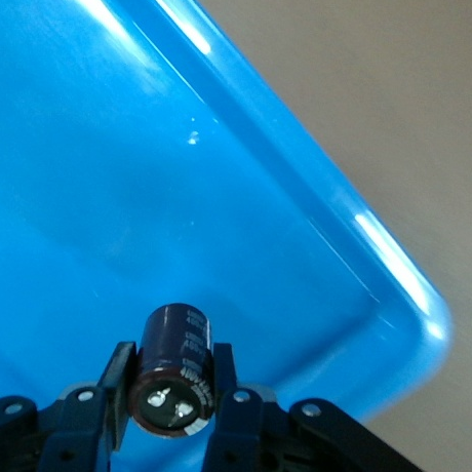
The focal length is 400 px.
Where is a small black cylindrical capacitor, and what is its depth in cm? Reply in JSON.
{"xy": [170, 368], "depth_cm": 13.3}
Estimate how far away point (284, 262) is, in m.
0.218
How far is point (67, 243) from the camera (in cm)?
22.0
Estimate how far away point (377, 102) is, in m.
0.194
